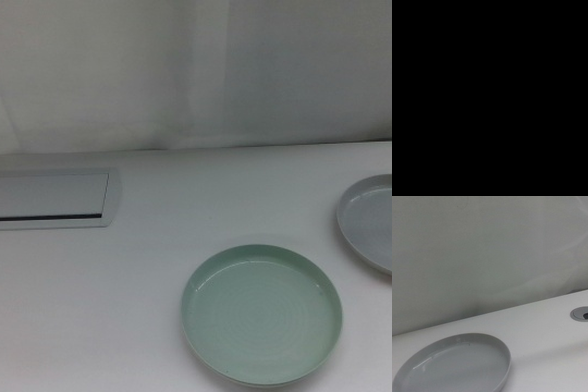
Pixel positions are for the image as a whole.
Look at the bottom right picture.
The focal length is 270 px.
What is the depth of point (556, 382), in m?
0.37
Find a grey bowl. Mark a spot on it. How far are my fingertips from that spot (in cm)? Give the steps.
Where the fingertips would meet: pixel (500, 355), depth ≈ 11.9 cm
Grey bowl: pixel (453, 365), depth ≈ 45.5 cm
Ahead = object depth − fingertip depth = 45.5 − 11.9 = 33.6 cm
Right of the fingertips ≈ -6.1 cm
Down from the fingertips ≈ 10.5 cm
Total distance = √(ahead² + right² + down²) = √(33.6² + (-6.1)² + 10.5²) = 35.7 cm
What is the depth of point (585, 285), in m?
0.67
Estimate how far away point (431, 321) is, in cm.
62.8
